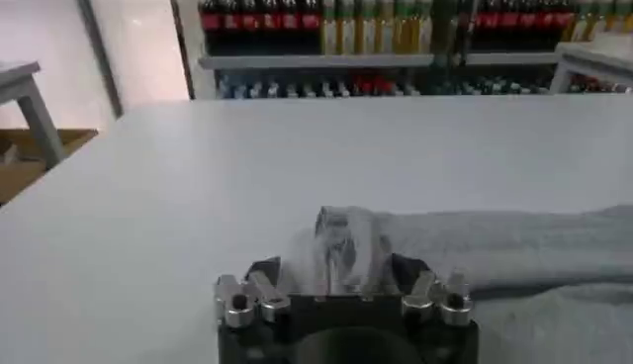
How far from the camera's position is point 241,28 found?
116.3 cm

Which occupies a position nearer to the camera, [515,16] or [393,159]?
[393,159]

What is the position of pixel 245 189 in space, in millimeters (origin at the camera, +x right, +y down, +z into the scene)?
(-68, 6, 320)

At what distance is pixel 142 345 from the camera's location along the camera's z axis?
7.14 inches

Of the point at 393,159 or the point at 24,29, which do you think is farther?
the point at 24,29

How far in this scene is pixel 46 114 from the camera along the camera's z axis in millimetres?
899

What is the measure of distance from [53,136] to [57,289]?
36.89 inches

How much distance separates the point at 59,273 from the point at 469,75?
1.635 metres

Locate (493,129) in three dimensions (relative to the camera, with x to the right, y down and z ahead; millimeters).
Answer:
(249, -76, 454)

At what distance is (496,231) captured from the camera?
0.842ft

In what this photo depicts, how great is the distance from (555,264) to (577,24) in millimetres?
1506

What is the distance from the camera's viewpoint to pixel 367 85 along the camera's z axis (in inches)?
51.55

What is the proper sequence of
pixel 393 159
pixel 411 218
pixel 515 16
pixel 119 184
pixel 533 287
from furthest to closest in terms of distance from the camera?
pixel 515 16, pixel 393 159, pixel 119 184, pixel 411 218, pixel 533 287

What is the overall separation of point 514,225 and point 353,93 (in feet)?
3.791

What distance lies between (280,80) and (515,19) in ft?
3.157

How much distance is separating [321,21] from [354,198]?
1.067m

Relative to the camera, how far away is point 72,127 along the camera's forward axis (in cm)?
190.5

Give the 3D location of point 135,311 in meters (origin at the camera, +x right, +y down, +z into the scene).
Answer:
(-0.111, 0.079, 0.200)

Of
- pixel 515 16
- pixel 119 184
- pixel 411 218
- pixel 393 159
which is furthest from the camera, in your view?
pixel 515 16

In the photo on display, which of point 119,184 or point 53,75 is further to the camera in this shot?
point 53,75

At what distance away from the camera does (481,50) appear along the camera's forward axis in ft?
4.184

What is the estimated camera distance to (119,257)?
0.239 metres

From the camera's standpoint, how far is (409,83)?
1.440m
